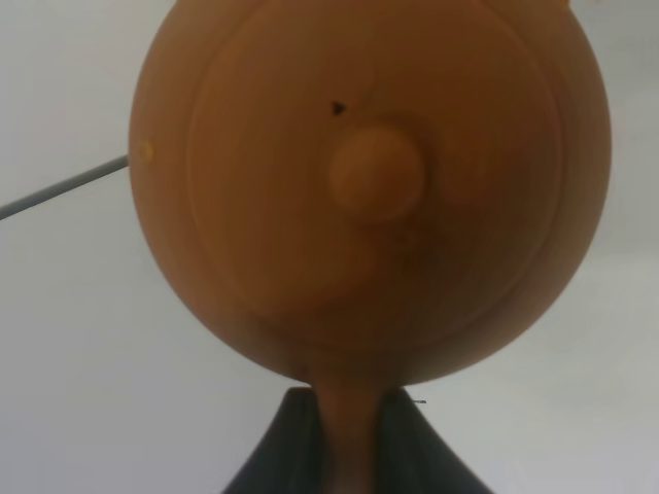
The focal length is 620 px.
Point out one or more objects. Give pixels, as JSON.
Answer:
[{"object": "teapot", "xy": [371, 184]}]

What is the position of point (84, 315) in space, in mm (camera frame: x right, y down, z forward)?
(-118, 34, 306)

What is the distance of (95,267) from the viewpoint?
294mm

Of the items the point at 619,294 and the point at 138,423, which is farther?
the point at 138,423

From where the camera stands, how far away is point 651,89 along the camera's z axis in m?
0.197

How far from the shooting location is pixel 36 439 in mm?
348

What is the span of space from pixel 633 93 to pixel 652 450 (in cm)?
14.6

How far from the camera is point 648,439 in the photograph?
0.253 metres

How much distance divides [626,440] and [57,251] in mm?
261

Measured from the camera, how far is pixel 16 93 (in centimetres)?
25.7

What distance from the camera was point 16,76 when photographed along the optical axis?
25.4cm

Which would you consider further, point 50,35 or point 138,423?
point 138,423

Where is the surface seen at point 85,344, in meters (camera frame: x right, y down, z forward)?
(-0.120, 0.049, 0.314)

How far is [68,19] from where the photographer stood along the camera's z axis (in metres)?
0.243

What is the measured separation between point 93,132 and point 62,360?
0.413 ft

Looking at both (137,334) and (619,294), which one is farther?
(137,334)

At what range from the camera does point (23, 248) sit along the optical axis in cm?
29.7
